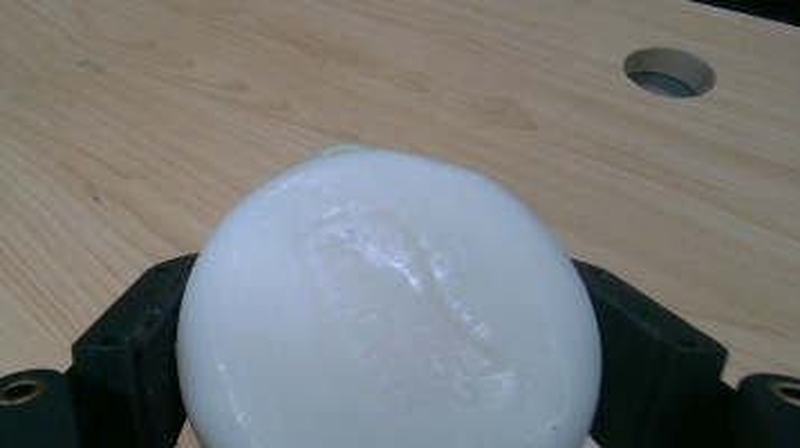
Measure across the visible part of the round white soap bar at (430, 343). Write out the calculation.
Real span ≈ 6.2 cm
Edges: (178, 343), (597, 343)
Span in pixels = 597 − 178 = 419 px
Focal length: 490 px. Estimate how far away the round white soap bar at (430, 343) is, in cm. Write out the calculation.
Depth = focal length × real span ÷ span in pixels = 490 × 6.2 ÷ 419 = 7.3 cm
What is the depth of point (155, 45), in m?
0.34
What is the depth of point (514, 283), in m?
0.07
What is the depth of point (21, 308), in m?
0.23
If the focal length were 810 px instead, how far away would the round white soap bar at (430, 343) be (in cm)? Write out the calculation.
Depth = focal length × real span ÷ span in pixels = 810 × 6.2 ÷ 419 = 12.0 cm
